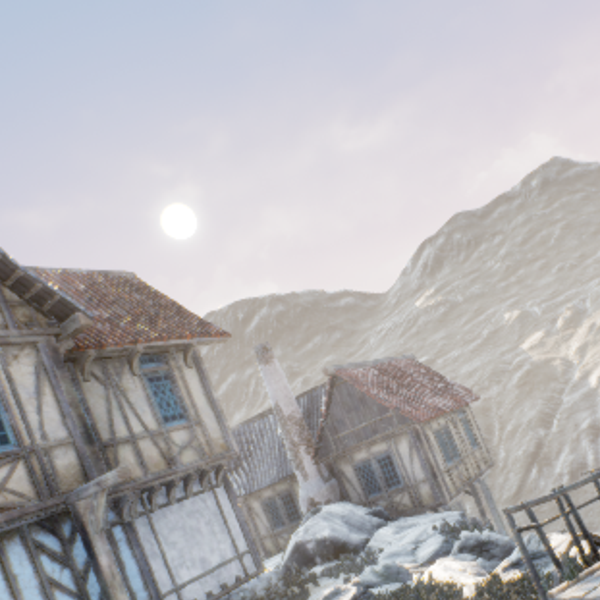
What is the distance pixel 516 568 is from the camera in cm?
902

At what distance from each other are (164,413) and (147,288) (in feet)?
15.6

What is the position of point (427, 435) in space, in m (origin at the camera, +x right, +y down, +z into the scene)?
(4.58, 4.90, 21.23)

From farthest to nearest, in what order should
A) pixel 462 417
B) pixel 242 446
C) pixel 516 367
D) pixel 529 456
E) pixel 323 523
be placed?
pixel 516 367 → pixel 529 456 → pixel 242 446 → pixel 462 417 → pixel 323 523

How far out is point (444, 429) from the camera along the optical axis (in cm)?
2281

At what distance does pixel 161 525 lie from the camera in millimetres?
13653

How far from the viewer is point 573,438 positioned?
1747 inches

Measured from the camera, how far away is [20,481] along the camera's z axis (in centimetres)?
1029

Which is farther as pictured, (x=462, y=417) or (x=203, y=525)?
(x=462, y=417)

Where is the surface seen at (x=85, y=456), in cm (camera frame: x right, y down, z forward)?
(-372, 286, 1126)

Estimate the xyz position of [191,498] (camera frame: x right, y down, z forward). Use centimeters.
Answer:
(-252, 480, 1459)

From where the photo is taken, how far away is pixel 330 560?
17191mm

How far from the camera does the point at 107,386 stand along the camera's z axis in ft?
45.2

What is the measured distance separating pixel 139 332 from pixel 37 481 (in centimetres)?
509

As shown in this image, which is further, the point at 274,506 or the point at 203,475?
the point at 274,506

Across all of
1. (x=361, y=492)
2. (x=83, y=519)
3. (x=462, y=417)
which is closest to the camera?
(x=83, y=519)

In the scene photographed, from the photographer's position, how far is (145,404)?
14.3m

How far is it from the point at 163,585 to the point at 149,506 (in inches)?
68.6

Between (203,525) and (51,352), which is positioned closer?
(51,352)

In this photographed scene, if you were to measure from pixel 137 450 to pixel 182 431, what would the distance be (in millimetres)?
1368

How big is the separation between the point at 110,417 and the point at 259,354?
11122 millimetres

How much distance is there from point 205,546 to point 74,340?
5435mm

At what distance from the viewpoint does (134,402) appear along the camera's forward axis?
1409 cm
